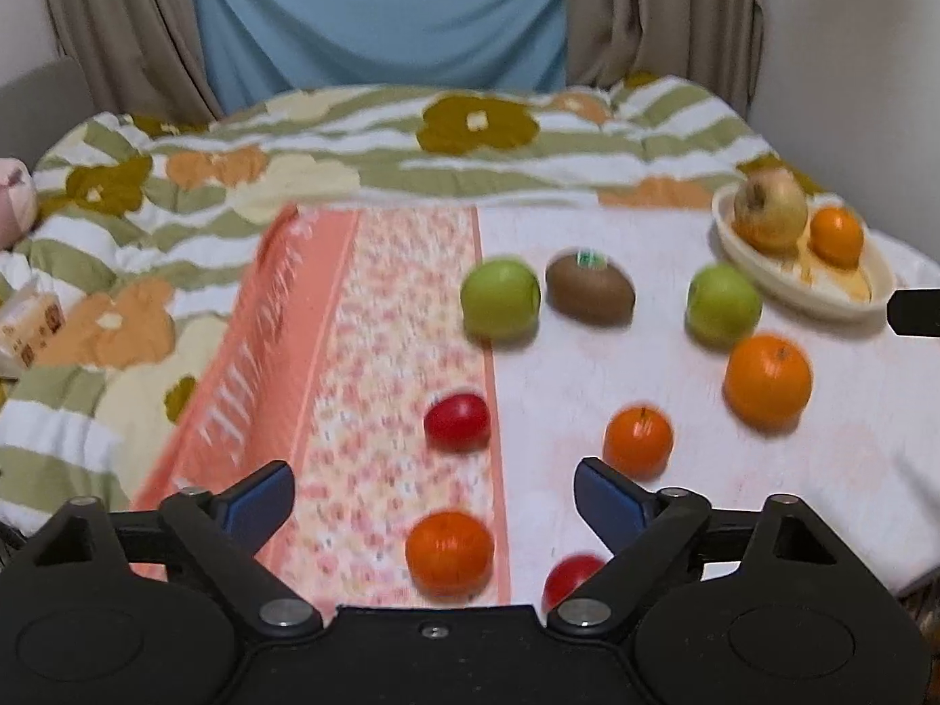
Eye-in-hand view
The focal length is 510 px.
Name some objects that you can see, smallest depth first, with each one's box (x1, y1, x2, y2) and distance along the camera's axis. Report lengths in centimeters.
red radish: [541, 553, 607, 614], 19.1 cm
orange fruit: [405, 510, 494, 599], 20.1 cm
orange fruit: [603, 404, 674, 481], 23.9 cm
orange fruit: [723, 334, 813, 432], 24.8 cm
red radish: [424, 392, 491, 451], 26.3 cm
green apple: [686, 263, 762, 348], 29.2 cm
white oval plate: [712, 184, 896, 321], 30.0 cm
green apple: [460, 257, 541, 340], 30.5 cm
brown kiwi: [546, 250, 636, 326], 32.4 cm
orange fruit: [809, 207, 864, 268], 35.5 cm

